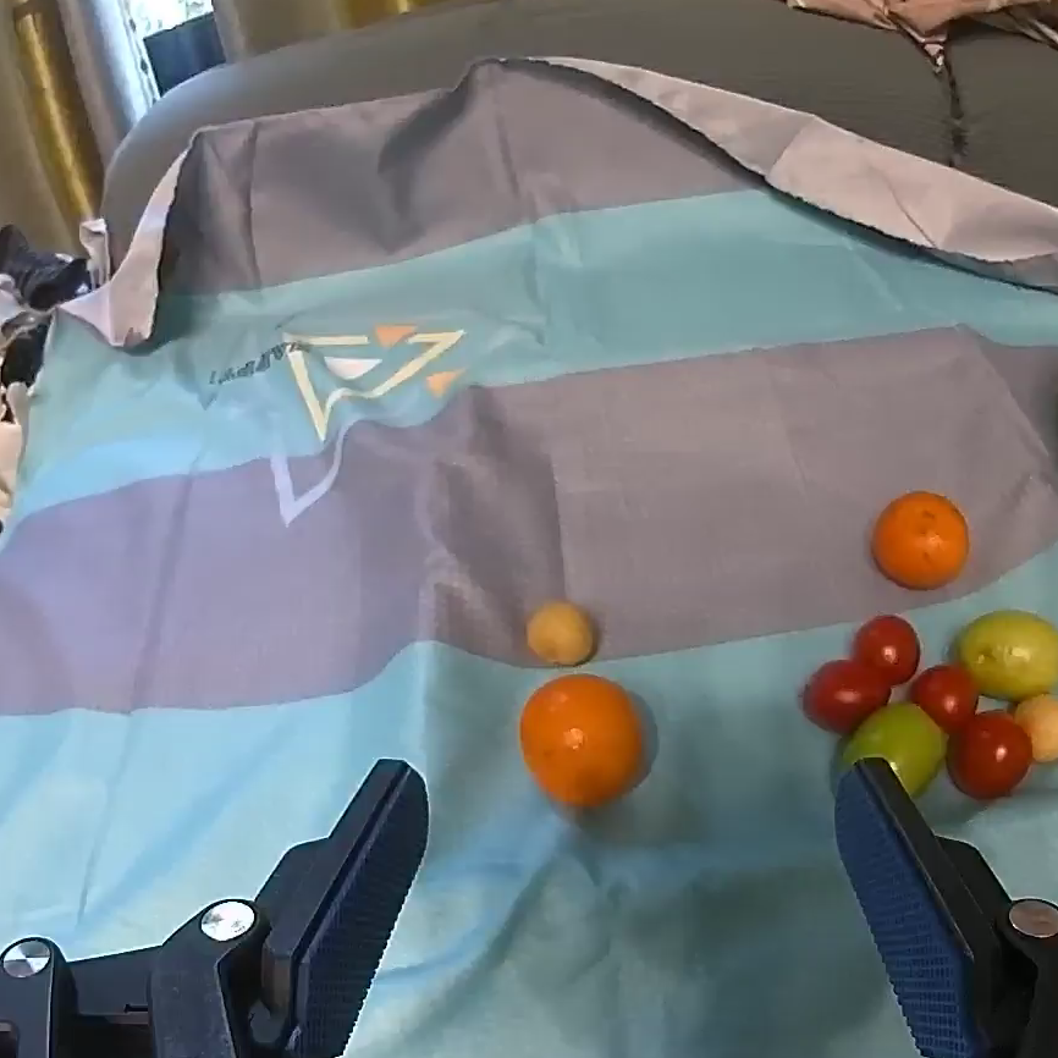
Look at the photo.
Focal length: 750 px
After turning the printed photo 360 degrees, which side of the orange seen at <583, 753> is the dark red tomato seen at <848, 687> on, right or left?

right

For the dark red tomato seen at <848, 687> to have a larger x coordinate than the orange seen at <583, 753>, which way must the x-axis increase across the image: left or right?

right

